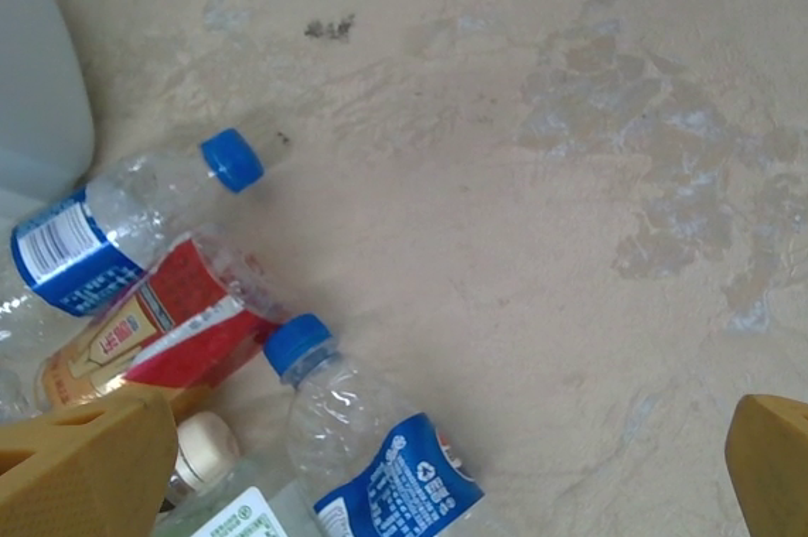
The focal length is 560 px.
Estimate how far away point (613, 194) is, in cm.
28.2
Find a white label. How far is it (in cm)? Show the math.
Position in the image: (61, 240)
Edges: (25, 261), (87, 226)
Span in the image = sqrt((87 - 25)^2 + (261 - 226)^2) = 71 px
Physical span: about 3.2 cm
Distance from the camera = focal length * physical span / span in the image = 560 * 3.2 / 71 = 25.2 cm
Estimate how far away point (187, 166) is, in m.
0.273
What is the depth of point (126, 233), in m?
0.258
